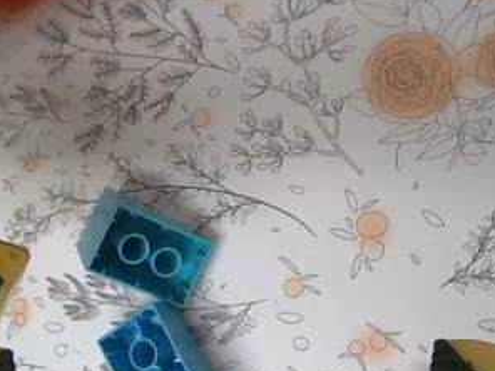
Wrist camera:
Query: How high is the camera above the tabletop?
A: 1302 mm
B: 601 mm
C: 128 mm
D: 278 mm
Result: D
